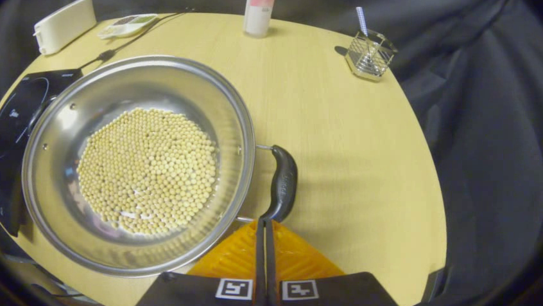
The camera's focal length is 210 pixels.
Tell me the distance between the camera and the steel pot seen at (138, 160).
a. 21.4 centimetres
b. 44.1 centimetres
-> a.
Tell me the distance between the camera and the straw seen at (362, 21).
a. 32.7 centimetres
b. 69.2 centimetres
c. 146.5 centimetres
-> a.
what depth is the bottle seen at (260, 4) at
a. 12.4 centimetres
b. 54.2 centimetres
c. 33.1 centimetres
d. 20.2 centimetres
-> c.
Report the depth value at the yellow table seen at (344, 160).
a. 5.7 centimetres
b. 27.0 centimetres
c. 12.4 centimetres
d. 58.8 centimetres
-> b.
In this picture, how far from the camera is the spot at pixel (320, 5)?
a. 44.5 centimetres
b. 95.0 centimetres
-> a.
